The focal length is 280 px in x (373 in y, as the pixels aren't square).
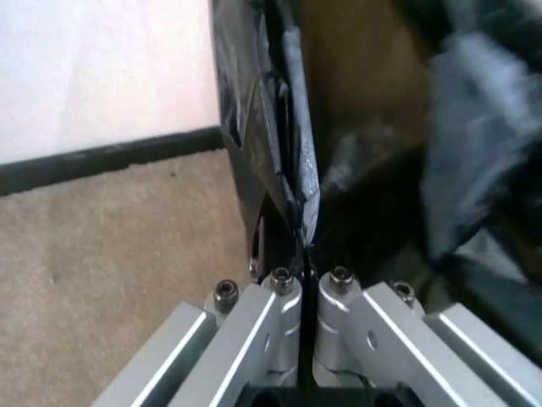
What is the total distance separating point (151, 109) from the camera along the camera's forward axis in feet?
1.54

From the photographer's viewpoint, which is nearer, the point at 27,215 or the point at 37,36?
the point at 37,36

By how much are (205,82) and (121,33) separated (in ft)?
0.44

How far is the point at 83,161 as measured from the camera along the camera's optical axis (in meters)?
0.49

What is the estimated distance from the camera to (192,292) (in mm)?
472

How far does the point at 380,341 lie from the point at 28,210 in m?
0.61

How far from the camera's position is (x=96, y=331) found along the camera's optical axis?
0.43 metres

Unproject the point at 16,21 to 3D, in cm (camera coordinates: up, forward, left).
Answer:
(16.4, 32.6, 30.5)

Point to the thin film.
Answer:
(275,153)

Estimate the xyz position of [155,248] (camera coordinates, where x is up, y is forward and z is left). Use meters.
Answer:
(-0.058, 0.492, 0.208)

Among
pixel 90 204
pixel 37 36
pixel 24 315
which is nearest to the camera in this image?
pixel 37 36

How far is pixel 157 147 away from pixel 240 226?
197 millimetres

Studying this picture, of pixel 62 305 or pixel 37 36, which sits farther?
pixel 62 305

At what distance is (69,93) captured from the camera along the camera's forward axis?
405 mm

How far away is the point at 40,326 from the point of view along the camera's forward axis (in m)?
0.42

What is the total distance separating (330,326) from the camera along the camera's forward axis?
0.302ft

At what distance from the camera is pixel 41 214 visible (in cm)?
47.9

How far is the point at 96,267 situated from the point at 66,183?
145mm
